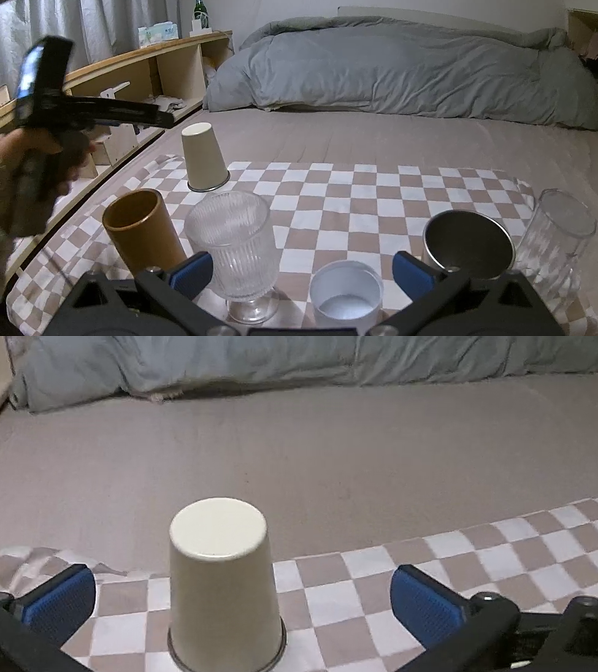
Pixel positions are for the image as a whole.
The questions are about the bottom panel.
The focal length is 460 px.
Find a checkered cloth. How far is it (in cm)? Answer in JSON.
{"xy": [521, 567], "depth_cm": 34.6}
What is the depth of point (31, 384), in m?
0.776
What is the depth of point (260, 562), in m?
0.254
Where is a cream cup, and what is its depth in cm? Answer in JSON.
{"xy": [224, 591], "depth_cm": 25.1}
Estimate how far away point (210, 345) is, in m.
0.830
